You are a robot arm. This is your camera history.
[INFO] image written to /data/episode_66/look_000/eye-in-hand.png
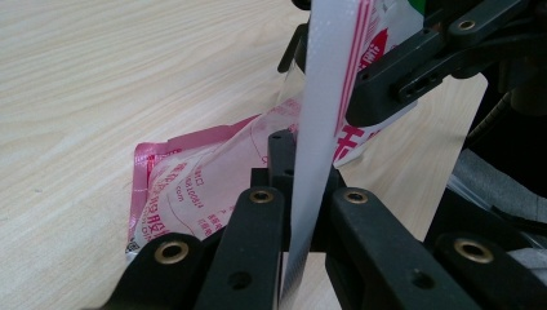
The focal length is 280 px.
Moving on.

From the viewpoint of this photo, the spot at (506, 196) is 128.4 centimeters away.
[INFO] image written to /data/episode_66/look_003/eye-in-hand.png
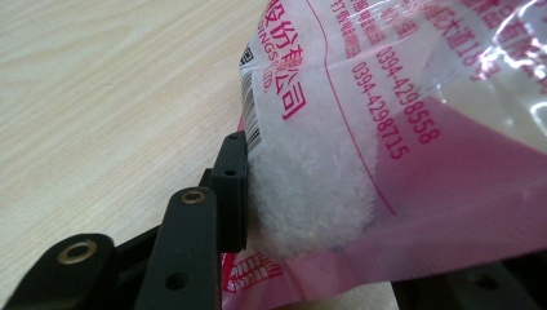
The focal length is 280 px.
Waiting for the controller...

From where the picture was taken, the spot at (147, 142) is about 12.5 centimeters away.
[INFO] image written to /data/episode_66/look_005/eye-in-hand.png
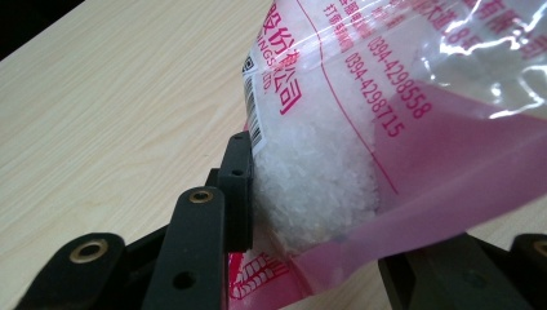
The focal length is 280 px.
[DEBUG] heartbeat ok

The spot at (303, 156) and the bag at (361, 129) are 1.6 centimeters apart.
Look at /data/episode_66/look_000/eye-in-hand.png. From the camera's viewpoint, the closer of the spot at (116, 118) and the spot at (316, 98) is the spot at (316, 98).
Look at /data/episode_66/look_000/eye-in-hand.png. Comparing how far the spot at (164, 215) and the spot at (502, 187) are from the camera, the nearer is the spot at (164, 215).
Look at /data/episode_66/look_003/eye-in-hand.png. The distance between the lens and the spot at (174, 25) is 16.5 centimeters.
